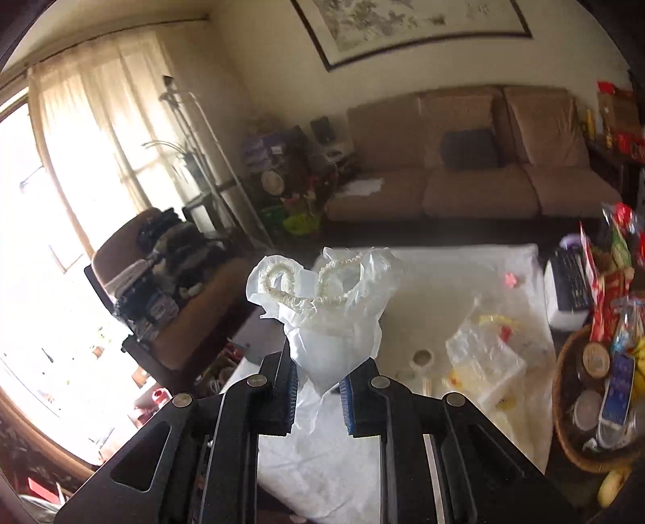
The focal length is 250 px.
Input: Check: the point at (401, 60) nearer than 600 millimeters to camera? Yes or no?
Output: No
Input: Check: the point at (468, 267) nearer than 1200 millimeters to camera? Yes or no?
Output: Yes
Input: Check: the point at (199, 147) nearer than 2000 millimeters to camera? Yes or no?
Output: Yes
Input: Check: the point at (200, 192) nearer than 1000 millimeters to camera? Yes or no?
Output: No
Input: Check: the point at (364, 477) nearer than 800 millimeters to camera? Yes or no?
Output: Yes
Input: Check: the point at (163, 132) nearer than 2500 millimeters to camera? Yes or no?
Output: Yes
